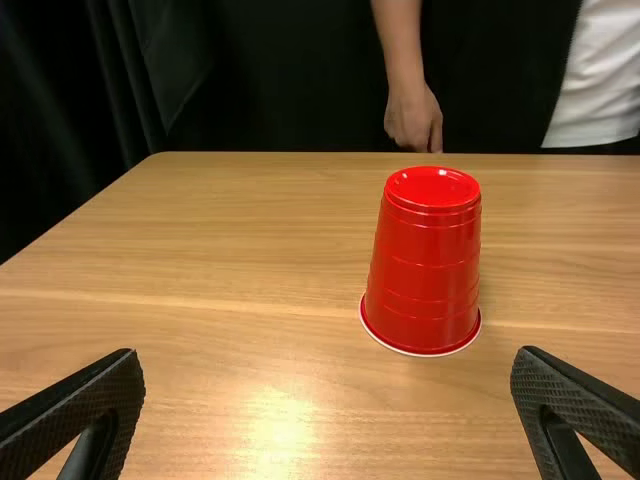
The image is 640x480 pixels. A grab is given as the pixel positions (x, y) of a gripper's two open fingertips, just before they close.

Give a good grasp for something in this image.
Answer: [[361, 225], [498, 239]]

